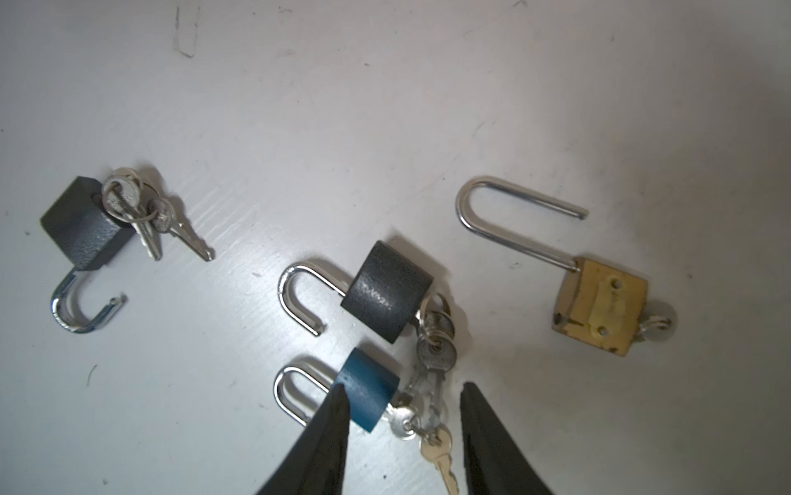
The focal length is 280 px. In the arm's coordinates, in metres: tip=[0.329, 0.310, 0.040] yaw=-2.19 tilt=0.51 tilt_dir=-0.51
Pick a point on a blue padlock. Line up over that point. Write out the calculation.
Blue padlock: pixel (369, 382)
Spot straight below the gripper: (406, 363)
Gap right in the image ≈ -0.016 m
Gap up in the image ≈ -0.004 m
Image right, in the arm's axes = (cos(yaw), sin(yaw)) = (cos(-2.19), sin(-2.19)) = (-0.580, -0.814)
Image up, in the arm's axes = (-sin(yaw), cos(yaw)) = (0.814, -0.580)
Move = gap right × image right + gap up × image up = -0.016 × (-0.580, -0.814) + (-0.004) × (0.814, -0.580) = (0.006, 0.015) m
New position = tip + move = (0.329, 0.310) + (0.006, 0.015) = (0.335, 0.325) m
Distance to move = √(0.006² + 0.015²) = 0.016 m
Lined up to begin with (within 0.02 m)? 0.016 < 0.02, so yes
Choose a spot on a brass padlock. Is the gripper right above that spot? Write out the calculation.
Brass padlock: pixel (605, 315)
Spot straight below the gripper: (406, 363)
Gap right in the image ≈ 0.076 m
Gap up in the image ≈ 0.024 m
Image right, in the arm's axes = (cos(yaw), sin(yaw)) = (cos(-2.19), sin(-2.19)) = (-0.580, -0.814)
Image up, in the arm's axes = (-sin(yaw), cos(yaw)) = (0.814, -0.580)
Move = gap right × image right + gap up × image up = 0.076 × (-0.580, -0.814) + 0.024 × (0.814, -0.580) = (-0.025, -0.076) m
New position = tip + move = (0.329, 0.310) + (-0.025, -0.076) = (0.304, 0.234) m
Distance to move = √((-0.025)² + (-0.076)²) = 0.080 m
Lined up (within 0.02 m)? 0.080 ≥ 0.02, so no
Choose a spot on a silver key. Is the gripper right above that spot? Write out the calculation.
Silver key: pixel (122, 194)
Spot straight below the gripper: (406, 363)
Gap right in the image ≈ -0.133 m
Gap up in the image ≈ 0.072 m
Image right, in the arm's axes = (cos(yaw), sin(yaw)) = (cos(-2.19), sin(-2.19)) = (-0.580, -0.814)
Image up, in the arm's axes = (-sin(yaw), cos(yaw)) = (0.814, -0.580)
Move = gap right × image right + gap up × image up = -0.133 × (-0.580, -0.814) + 0.072 × (0.814, -0.580) = (0.136, 0.067) m
New position = tip + move = (0.329, 0.310) + (0.136, 0.067) = (0.465, 0.377) m
Distance to move = √(0.136² + 0.067²) = 0.152 m
Lined up (within 0.02 m)? 0.152 ≥ 0.02, so no
